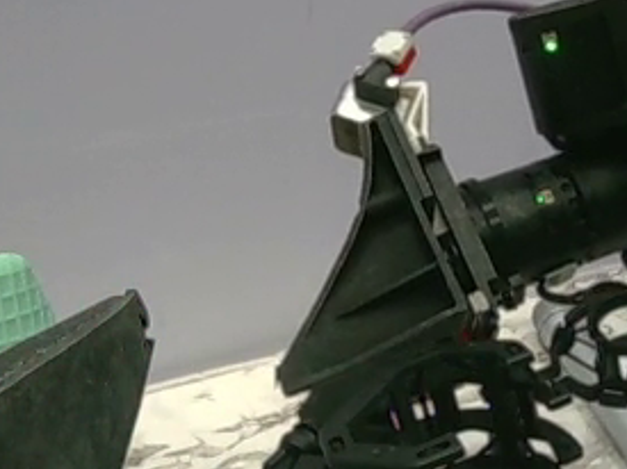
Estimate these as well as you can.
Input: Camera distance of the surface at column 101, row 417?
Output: Maybe 13.8 centimeters.
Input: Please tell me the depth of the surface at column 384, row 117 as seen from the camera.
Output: The depth is 39.5 centimeters.
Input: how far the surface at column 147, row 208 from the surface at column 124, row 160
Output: Approximately 4.7 centimeters.
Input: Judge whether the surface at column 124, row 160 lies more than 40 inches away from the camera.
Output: No.
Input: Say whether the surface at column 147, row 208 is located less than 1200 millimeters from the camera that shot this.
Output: Yes.
